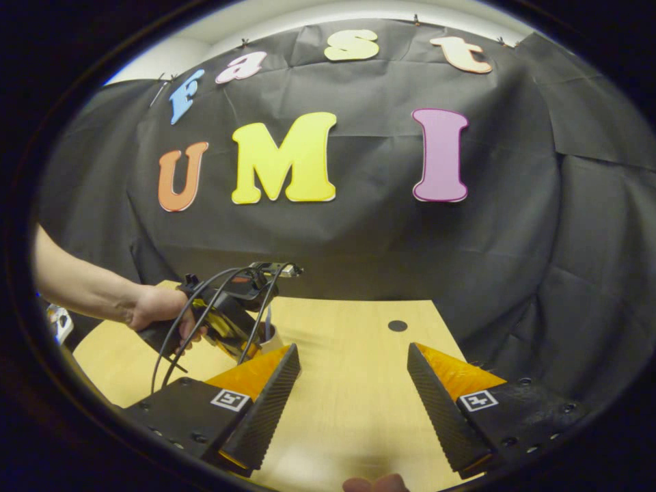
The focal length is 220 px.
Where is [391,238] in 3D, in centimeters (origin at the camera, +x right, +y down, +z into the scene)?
(18.2, -2.4, 61.4)

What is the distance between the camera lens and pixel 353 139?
0.56 metres

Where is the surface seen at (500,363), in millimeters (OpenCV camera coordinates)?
(749, 605, 608)

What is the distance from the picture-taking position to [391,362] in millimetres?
385

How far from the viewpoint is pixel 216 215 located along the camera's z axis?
0.72 meters

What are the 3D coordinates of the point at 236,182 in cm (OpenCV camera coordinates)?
(-32.3, -24.9, 68.3)

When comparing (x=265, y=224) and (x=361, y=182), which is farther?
(x=265, y=224)

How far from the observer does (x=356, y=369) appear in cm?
37.5

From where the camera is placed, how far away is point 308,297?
723 mm

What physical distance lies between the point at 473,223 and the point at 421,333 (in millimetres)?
390

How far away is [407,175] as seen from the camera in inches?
21.41

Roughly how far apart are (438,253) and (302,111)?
2.201 ft

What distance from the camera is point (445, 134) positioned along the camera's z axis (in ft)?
1.55

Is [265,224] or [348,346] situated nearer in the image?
[348,346]

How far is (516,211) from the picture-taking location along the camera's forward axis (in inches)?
19.46

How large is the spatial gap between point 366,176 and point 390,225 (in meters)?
0.17

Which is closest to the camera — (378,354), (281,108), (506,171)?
(378,354)

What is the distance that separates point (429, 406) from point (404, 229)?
0.56 m

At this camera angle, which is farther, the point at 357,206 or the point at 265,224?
the point at 265,224

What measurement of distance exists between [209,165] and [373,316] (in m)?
0.82

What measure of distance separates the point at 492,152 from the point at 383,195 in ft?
1.27

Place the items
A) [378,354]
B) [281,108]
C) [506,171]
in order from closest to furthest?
[378,354] < [506,171] < [281,108]

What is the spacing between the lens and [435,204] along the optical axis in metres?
0.55
